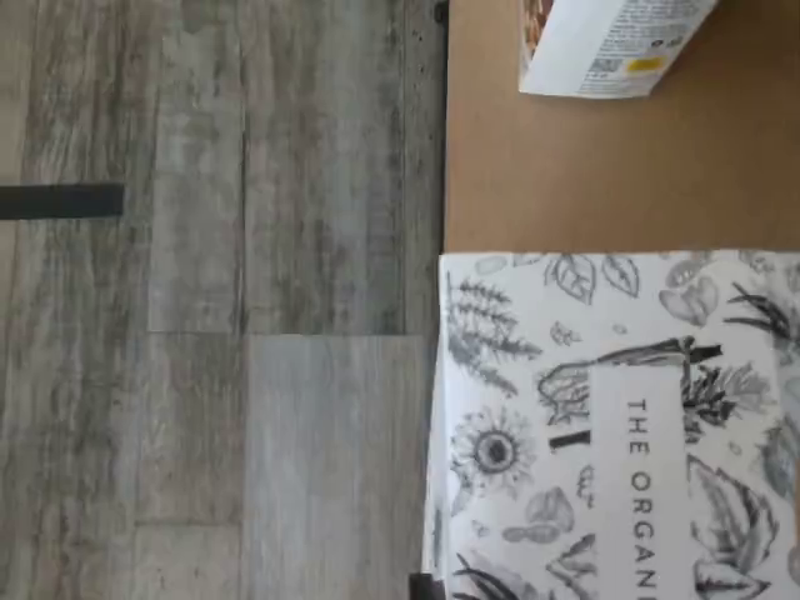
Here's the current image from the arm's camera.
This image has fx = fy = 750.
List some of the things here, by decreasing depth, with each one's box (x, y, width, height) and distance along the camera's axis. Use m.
1. black strip: [0, 184, 125, 36], 0.406 m
2. white food package: [520, 0, 198, 99], 0.291 m

